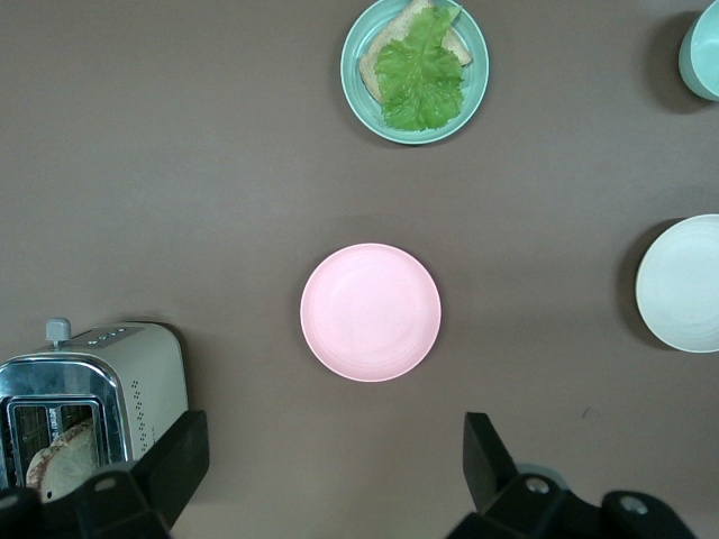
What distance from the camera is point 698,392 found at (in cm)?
65.6

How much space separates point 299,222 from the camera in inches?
24.86

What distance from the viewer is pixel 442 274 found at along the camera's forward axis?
2.096 feet

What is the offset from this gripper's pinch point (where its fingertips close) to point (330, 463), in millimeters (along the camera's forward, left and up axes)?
(512, 40, -232)

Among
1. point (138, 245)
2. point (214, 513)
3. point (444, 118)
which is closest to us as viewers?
point (444, 118)

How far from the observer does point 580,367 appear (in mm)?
653

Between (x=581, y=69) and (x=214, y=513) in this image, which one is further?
(x=214, y=513)

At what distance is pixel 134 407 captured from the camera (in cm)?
51.0

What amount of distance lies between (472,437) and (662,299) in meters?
0.625

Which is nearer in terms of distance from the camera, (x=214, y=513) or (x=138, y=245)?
(x=138, y=245)

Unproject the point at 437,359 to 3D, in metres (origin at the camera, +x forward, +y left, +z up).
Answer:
(0.655, -0.112, -0.129)

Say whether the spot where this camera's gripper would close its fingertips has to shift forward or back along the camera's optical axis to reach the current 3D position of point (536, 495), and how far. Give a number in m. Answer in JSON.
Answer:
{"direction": "back", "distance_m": 0.062}

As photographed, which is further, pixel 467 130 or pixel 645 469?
pixel 645 469

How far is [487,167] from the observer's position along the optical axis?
61.9 centimetres

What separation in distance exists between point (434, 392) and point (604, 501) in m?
0.578

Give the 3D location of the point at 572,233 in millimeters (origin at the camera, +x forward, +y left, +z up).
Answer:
(628, -303, 60)

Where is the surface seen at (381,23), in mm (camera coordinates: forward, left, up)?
(586, -25, 341)

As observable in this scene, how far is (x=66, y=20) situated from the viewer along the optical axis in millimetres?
599

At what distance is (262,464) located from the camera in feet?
2.223

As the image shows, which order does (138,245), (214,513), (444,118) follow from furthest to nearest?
(214,513)
(138,245)
(444,118)

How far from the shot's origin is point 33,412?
49.4 centimetres

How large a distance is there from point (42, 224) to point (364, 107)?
500 millimetres

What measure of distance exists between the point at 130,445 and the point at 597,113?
2.429ft

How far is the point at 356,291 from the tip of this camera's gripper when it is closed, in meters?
0.476

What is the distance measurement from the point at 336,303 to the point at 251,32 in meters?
0.399

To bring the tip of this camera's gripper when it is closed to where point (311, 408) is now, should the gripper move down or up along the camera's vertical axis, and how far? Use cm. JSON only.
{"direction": "down", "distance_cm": 14.3}

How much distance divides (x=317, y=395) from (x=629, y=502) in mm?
596
